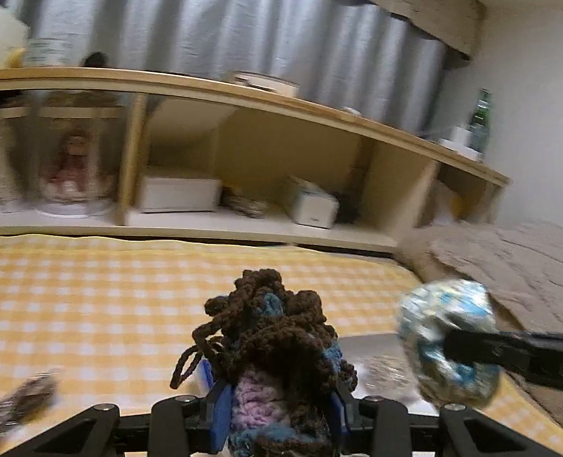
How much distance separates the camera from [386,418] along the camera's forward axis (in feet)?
0.28

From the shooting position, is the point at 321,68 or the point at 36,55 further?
the point at 321,68

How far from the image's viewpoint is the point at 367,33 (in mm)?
1008

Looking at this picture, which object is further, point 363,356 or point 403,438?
point 363,356

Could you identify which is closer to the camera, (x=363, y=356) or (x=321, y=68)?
(x=363, y=356)

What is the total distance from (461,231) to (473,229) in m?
0.03

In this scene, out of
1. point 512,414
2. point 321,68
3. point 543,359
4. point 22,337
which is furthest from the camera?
point 321,68

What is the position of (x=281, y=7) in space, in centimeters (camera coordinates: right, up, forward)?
(-0.1, 62.6, 90.6)

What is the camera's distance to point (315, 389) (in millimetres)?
121

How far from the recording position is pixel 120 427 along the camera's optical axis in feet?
0.26

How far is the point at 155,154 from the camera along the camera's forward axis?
2.682 ft

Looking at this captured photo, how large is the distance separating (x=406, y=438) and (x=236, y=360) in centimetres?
7.1

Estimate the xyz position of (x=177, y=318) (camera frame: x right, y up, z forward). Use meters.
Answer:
(-0.146, -0.123, 0.493)

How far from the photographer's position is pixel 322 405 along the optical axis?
11.7 centimetres

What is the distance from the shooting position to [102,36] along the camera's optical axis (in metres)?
0.77

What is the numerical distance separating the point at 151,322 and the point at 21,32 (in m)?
0.71

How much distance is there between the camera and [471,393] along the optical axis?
0.18 m

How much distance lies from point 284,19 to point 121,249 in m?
0.76

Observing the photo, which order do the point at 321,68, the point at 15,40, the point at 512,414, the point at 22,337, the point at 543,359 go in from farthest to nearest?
the point at 321,68
the point at 15,40
the point at 512,414
the point at 22,337
the point at 543,359

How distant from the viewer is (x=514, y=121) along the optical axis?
3.284 feet

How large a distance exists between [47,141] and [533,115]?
1.30m

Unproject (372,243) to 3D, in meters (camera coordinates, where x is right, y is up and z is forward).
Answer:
(0.229, -0.034, 0.916)

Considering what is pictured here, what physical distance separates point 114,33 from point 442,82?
1.16 meters
